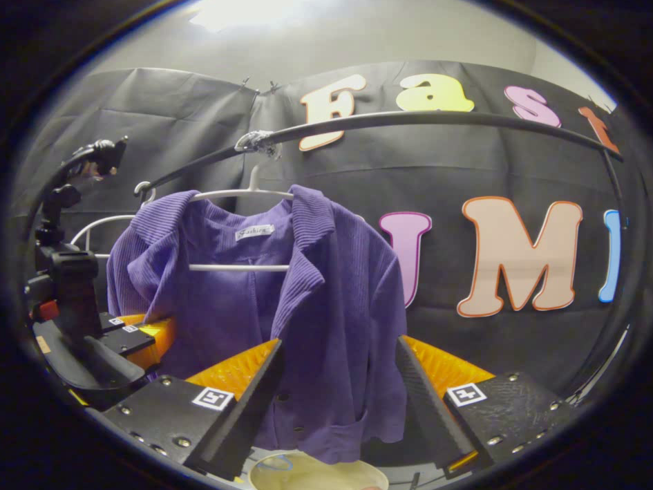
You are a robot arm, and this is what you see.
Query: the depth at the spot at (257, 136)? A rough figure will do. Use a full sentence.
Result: The range from the camera to the spot at (257, 136) is 237 millimeters.
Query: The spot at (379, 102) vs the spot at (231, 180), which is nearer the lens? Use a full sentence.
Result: Of the spot at (379, 102) and the spot at (231, 180), nearest the camera position is the spot at (379, 102).
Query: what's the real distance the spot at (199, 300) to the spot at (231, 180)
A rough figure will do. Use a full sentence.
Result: The Euclidean distance from the spot at (199, 300) to the spot at (231, 180) measures 616 millimeters.
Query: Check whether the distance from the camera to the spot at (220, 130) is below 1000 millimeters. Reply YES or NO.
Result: YES
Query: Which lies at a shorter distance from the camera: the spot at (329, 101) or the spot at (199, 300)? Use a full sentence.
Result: Comparing how far the spot at (329, 101) and the spot at (199, 300) are from the camera, the nearer is the spot at (199, 300).
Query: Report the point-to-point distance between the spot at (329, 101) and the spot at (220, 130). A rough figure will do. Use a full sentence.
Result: The straight-line distance between the spot at (329, 101) and the spot at (220, 130) is 421 millimeters.
